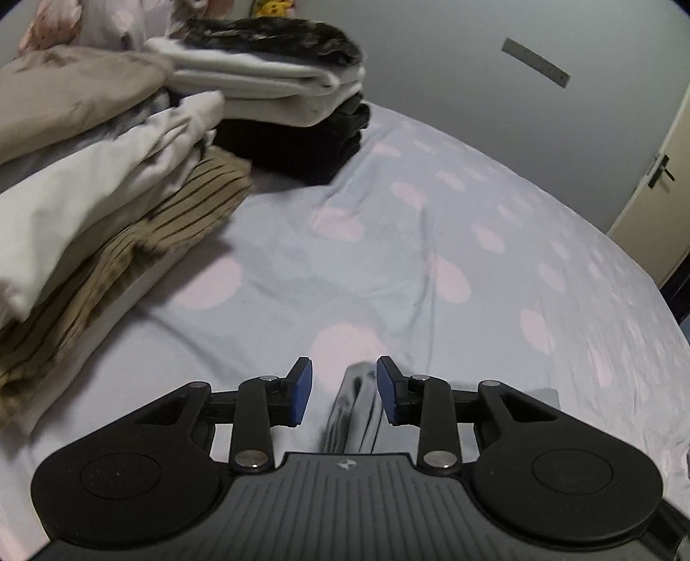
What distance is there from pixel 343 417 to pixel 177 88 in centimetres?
40.0

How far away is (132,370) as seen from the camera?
18.8 centimetres

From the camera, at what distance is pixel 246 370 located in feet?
0.728

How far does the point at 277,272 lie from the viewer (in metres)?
0.297

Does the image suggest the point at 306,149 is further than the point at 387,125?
No

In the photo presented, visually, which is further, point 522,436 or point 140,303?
point 140,303

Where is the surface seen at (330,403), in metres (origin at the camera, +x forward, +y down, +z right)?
(0.225, 0.082, -0.011)

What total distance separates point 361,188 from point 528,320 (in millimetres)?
298

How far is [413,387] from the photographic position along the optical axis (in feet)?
0.360

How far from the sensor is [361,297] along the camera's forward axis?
0.308 m

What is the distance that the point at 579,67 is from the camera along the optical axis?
1.098 meters

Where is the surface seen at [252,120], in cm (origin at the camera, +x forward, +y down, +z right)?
(34.7, -20.9, -11.7)

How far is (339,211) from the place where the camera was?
0.398 metres

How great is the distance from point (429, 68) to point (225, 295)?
176.3 cm

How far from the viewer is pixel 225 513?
0.044 meters

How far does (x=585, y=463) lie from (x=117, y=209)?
260mm

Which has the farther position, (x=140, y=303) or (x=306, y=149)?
(x=306, y=149)
